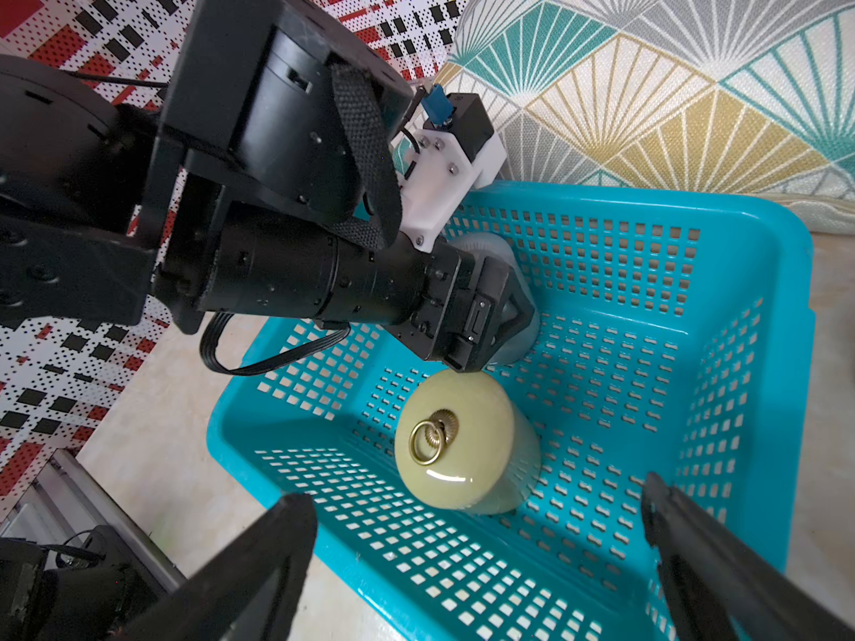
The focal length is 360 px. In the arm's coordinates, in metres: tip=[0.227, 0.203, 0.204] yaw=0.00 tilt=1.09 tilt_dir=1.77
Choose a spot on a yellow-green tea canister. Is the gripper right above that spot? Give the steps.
Yellow-green tea canister: pixel (459, 437)
Where the gripper would land: (576, 555)
Error right in the picture ≈ -0.049 m
Error up in the picture ≈ 0.053 m
Picture right, in the arm's axes = (cos(yaw), sin(yaw)) = (cos(0.00), sin(0.00)) = (1.000, 0.000)
Picture up, in the arm's axes = (-sin(yaw), cos(yaw)) = (0.000, 1.000)
Move = error right * picture right + error up * picture up = -0.049 * (1.000, 0.000) + 0.053 * (0.000, 1.000) = (-0.049, 0.053) m
Target = tip + move = (0.227, 0.203) + (-0.049, 0.053) = (0.178, 0.256) m
Distance to move = sqrt((-0.049)^2 + 0.053^2) = 0.072 m
Lined up (within 0.02 m)? 0.072 >= 0.02, so no
